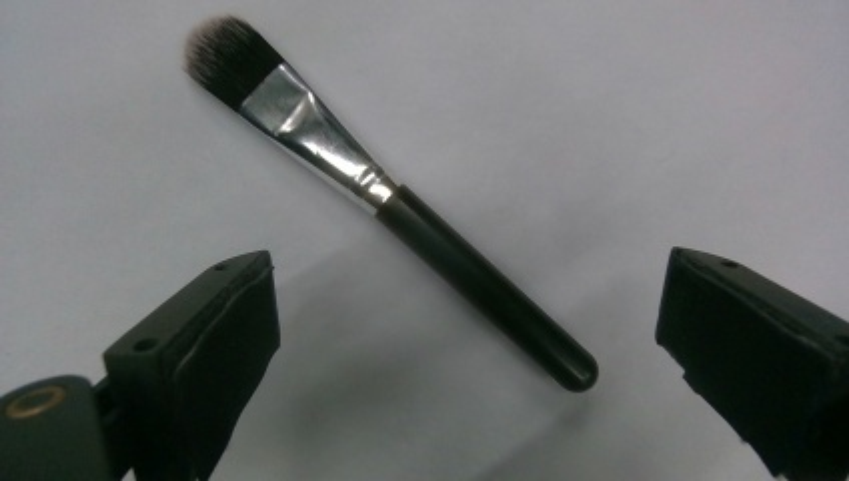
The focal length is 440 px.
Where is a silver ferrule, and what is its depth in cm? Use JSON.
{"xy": [281, 107], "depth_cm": 11.7}
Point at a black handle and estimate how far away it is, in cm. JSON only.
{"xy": [429, 235], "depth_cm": 11.3}
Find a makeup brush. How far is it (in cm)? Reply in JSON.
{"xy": [237, 65], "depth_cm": 11.4}
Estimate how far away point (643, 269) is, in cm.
13.0
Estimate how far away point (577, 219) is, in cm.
12.8
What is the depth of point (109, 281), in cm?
11.4
